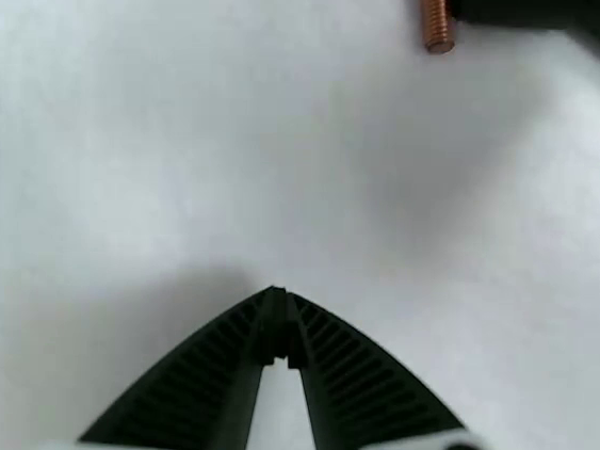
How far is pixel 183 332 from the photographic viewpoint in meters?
0.147

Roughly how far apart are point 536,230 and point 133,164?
0.416 ft

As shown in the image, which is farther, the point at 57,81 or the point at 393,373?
the point at 57,81

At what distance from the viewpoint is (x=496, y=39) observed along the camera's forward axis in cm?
15.8

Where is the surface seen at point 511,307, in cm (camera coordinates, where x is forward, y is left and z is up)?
(14.5, -6.4, -2.5)

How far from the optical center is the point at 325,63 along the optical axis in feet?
0.517

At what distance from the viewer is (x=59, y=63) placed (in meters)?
0.155

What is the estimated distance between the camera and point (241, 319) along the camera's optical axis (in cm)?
11.8

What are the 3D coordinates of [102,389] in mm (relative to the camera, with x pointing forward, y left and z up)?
(142, 58, -48)

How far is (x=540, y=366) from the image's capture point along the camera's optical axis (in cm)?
14.2

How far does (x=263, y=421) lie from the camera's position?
14.0 cm

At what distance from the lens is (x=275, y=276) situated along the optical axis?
0.145m

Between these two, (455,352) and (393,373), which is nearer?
(393,373)

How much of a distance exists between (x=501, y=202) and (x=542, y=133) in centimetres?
2.6

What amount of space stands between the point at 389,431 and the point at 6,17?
0.550 feet

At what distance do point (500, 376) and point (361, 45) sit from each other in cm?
11.3

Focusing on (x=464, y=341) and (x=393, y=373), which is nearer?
(x=393, y=373)

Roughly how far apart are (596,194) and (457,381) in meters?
0.073

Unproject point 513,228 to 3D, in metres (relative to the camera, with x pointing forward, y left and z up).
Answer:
(0.149, -0.067, -0.001)

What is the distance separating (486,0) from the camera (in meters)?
0.145
